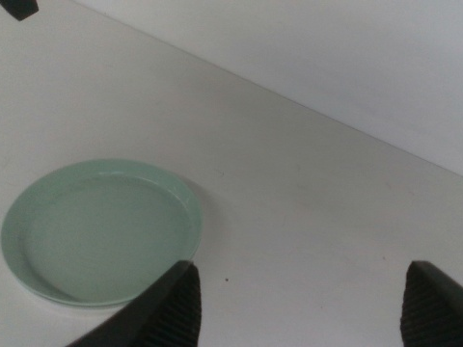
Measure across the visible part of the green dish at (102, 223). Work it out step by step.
Physical size ≈ 18.7 cm
Edges: (22, 283), (176, 176)
Size in the image = √((176 − 22)² + (283 − 176)²) = 188 px
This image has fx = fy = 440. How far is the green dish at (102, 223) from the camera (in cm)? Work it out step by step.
Distance = focal length × physical size ÷ size in the image = 440 × 18.7 ÷ 188 = 43.8 cm
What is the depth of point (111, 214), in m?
0.473
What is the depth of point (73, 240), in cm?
44.3
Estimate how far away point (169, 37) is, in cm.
73.4
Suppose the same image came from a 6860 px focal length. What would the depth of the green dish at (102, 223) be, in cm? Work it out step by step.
Distance = focal length × physical size ÷ size in the image = 6860 × 18.7 ÷ 188 = 682.4 cm
